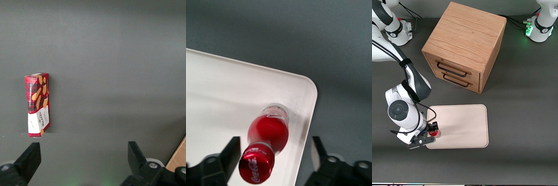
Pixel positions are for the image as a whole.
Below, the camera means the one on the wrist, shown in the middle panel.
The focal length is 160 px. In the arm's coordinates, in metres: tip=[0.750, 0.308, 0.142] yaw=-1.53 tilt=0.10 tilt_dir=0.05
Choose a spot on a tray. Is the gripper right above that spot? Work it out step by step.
Tray: pixel (201, 96)
Spot straight below the gripper: (274, 142)
Error right in the image ≈ -0.153 m
Error up in the image ≈ 0.036 m
Image right, in the arm's axes = (cos(yaw), sin(yaw)) = (cos(-1.53), sin(-1.53)) = (0.041, -0.999)
Image up, in the arm's axes = (-sin(yaw), cos(yaw)) = (0.999, 0.041)
Move = error right × image right + error up × image up = -0.153 × (0.041, -0.999) + 0.036 × (0.999, 0.041) = (0.030, 0.154) m
Target = tip + move = (0.750, 0.308) + (0.030, 0.154) = (0.780, 0.462) m
Length of the move = √(0.030² + 0.154²) = 0.157 m
Lined up (within 0.02 m)? 0.157 ≥ 0.02, so no
